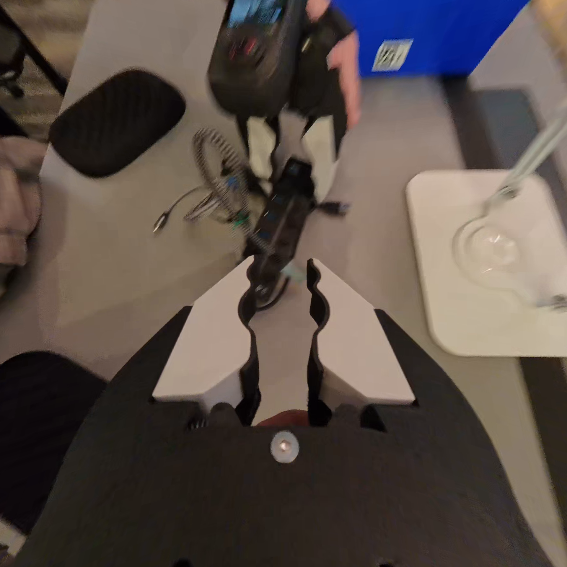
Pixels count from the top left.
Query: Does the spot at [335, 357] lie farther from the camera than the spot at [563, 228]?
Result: No.
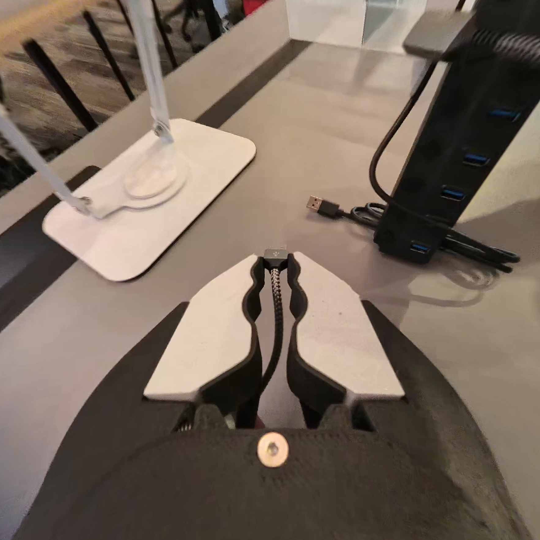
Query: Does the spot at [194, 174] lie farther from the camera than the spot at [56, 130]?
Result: No.
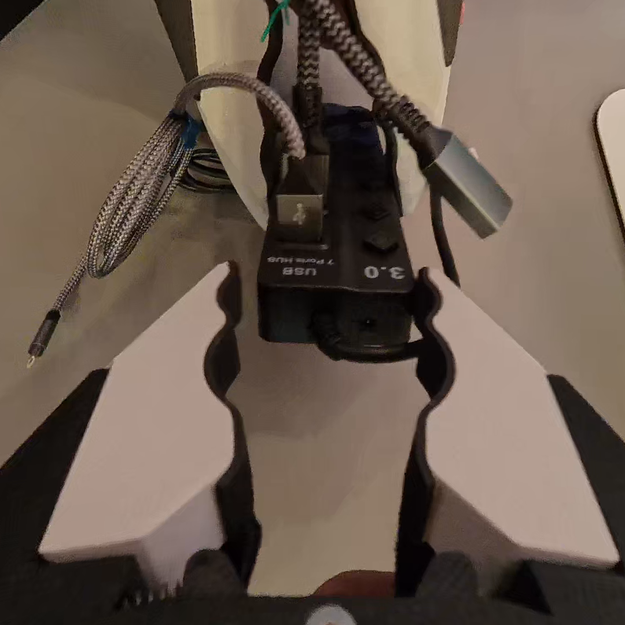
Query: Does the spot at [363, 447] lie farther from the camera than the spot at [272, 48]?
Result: Yes.
